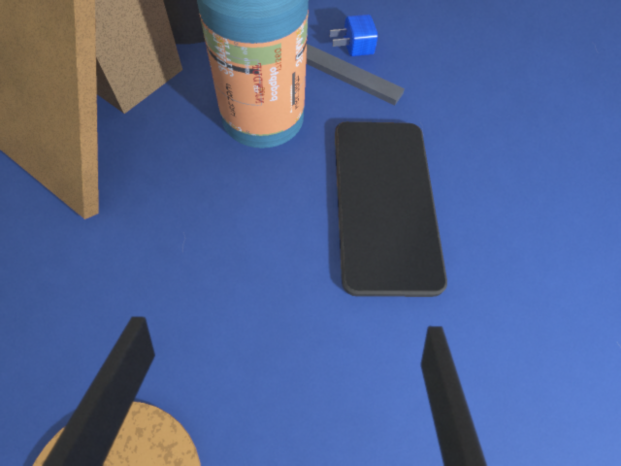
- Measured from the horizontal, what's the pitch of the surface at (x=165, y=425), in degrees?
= 0
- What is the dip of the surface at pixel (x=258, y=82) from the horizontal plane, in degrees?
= 90
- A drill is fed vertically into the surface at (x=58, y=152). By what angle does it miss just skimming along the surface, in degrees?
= 26
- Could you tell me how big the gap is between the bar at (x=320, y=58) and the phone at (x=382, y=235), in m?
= 0.025
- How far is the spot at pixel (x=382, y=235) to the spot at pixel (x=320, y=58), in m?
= 0.184
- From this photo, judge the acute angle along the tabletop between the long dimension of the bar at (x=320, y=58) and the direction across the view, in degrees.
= 32
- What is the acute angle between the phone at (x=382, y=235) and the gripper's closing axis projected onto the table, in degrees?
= 87
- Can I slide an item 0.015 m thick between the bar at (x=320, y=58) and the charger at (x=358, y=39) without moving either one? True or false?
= false
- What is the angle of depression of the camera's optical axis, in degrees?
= 63
